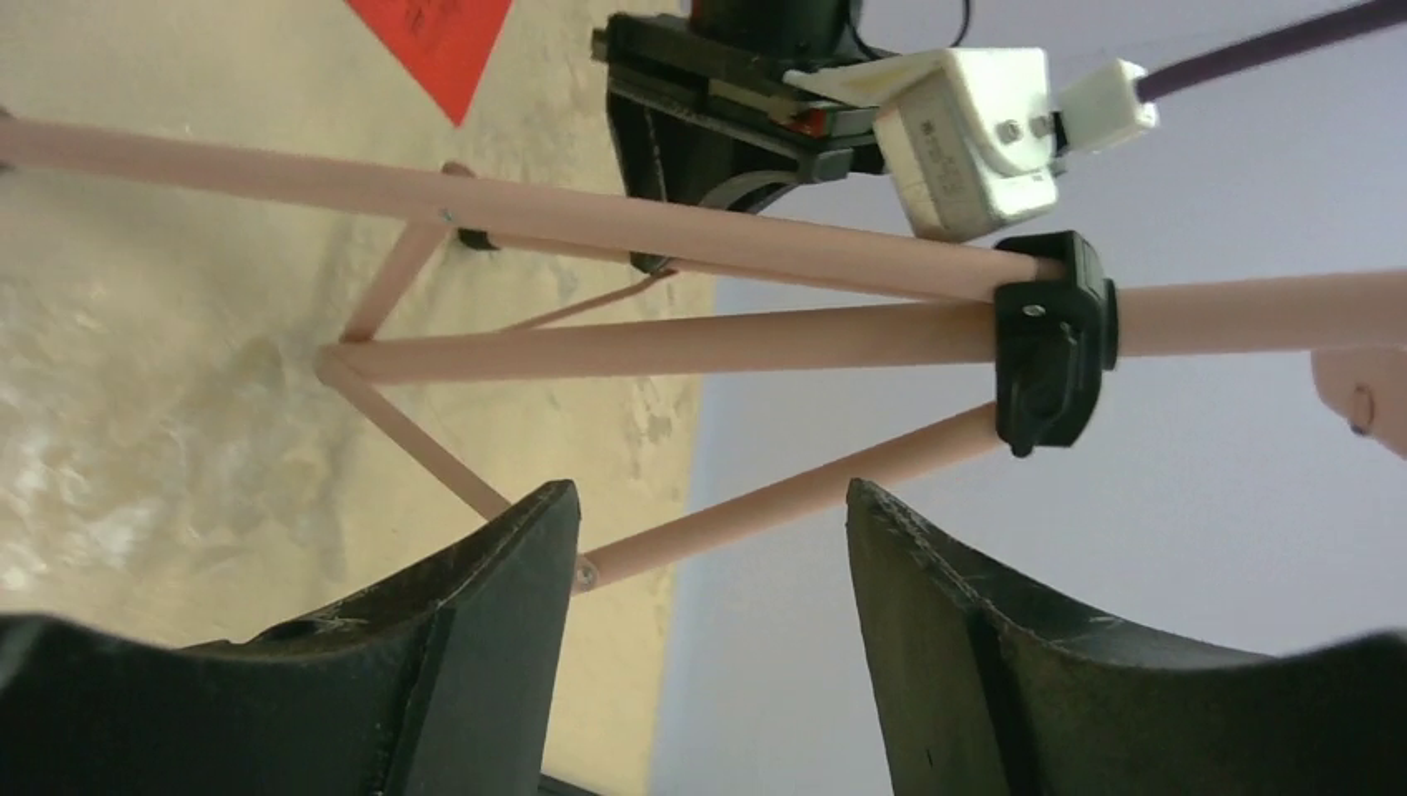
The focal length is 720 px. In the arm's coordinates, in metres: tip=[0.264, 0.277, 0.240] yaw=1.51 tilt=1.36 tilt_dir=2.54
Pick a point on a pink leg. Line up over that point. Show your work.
Pink leg: pixel (944, 443)
Spot straight below the gripper: (68, 536)
Gap right in the picture ≈ 0.081 m
Gap up in the picture ≈ 0.026 m
Picture right, in the arm's axes = (cos(yaw), sin(yaw)) = (cos(1.51), sin(1.51)) = (0.061, 0.998)
Picture up, in the arm's axes = (-sin(yaw), cos(yaw)) = (-0.998, 0.061)
Move = gap right × picture right + gap up × picture up = 0.081 × (0.061, 0.998) + 0.026 × (-0.998, 0.061) = (-0.021, 0.082) m
Target = tip + move = (0.264, 0.277) + (-0.021, 0.082) = (0.243, 0.359) m
Distance to move = √((-0.021)² + 0.082²) = 0.085 m
Lined up before moving (within 0.02 m)? 0.085 ≥ 0.02, so no
